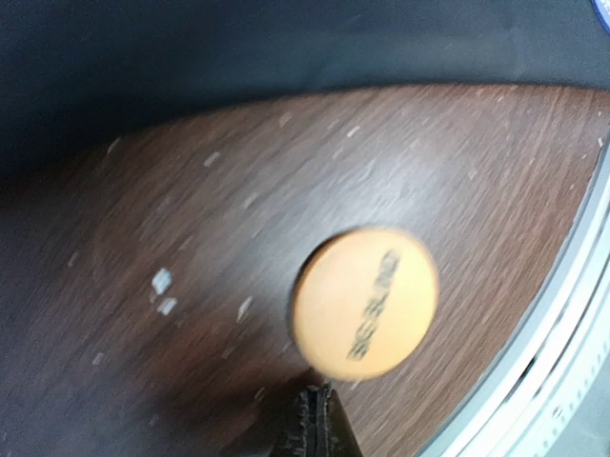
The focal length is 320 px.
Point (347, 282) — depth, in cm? 9.2 cm
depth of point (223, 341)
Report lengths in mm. 84 mm
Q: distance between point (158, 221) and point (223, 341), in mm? 37 mm
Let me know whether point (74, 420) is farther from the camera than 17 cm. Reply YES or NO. NO
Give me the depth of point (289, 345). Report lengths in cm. 9.1 cm
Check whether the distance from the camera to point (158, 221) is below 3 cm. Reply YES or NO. NO
